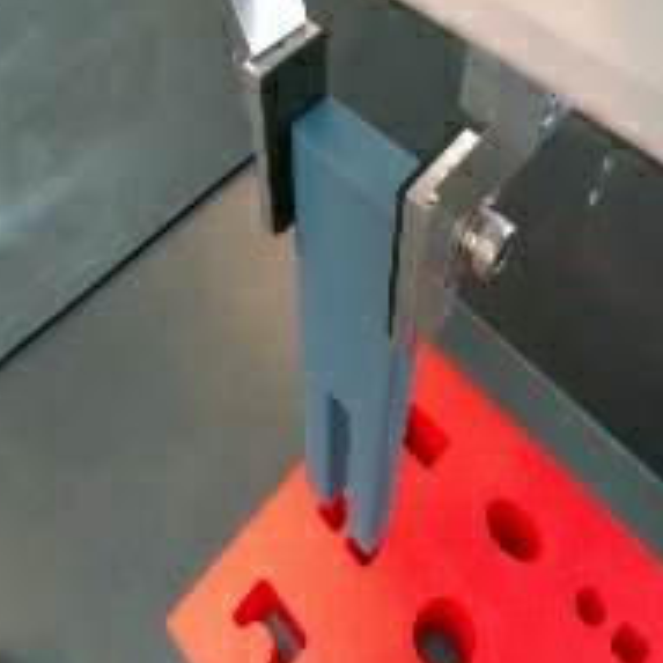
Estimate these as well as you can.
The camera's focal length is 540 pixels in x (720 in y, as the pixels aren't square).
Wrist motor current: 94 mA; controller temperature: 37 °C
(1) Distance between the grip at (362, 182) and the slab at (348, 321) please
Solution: approx. 1.5 inches
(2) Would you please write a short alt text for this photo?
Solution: A gripper holds a blue two-pronged piece upright over a red board with shaped holes.
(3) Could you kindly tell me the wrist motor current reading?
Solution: 94 mA
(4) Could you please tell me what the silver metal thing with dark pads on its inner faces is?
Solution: A gripper's jaws
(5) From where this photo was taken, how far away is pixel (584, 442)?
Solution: approx. 16.4 inches
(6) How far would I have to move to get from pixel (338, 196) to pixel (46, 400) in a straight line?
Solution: approx. 16.0 inches
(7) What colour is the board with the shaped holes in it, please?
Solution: The board with the shaped holes is red.
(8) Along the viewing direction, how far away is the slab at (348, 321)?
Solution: approx. 6.2 inches
